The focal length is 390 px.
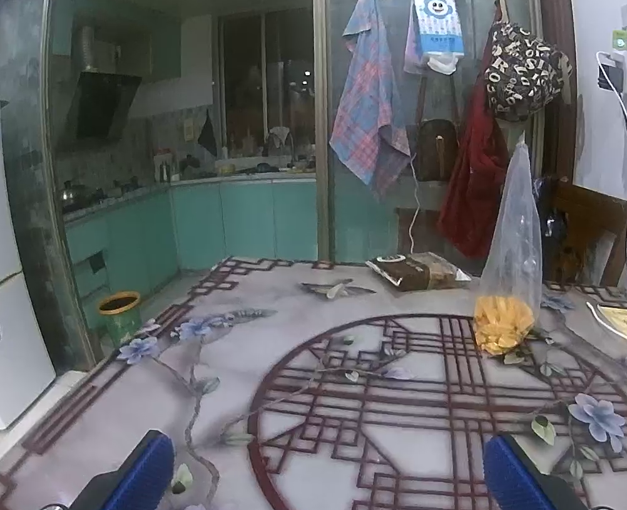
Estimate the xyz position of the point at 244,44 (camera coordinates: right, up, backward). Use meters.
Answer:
(-0.601, 1.878, -3.001)

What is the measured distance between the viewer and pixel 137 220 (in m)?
2.44

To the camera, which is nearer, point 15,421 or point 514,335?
point 514,335

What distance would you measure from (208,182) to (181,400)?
2.59m

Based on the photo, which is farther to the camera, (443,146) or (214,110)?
(214,110)

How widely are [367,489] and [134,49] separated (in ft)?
11.68

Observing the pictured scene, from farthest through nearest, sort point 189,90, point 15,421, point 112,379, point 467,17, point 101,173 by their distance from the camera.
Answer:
1. point 189,90
2. point 101,173
3. point 15,421
4. point 467,17
5. point 112,379

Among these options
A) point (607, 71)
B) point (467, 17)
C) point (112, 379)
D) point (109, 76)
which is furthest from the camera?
point (109, 76)

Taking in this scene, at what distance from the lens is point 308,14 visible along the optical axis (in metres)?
2.85

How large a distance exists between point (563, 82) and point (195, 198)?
2537 mm

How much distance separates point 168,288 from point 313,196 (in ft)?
4.13

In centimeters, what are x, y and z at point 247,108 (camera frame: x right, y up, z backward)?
(-57.0, 129.6, -316.2)

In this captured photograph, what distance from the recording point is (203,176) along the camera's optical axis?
9.714 ft

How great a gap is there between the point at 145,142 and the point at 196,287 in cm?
308.7

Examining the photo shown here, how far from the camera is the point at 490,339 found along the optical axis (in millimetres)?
438

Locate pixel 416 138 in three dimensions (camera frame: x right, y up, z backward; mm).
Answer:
(299, 356, -1091)

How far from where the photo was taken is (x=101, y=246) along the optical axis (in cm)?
206.1

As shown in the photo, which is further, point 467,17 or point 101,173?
point 101,173

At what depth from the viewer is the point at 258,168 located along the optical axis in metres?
3.06

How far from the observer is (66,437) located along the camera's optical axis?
303mm

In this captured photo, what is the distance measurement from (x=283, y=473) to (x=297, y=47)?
3.32 m

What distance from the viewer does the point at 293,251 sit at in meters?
2.81

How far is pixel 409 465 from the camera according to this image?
275mm
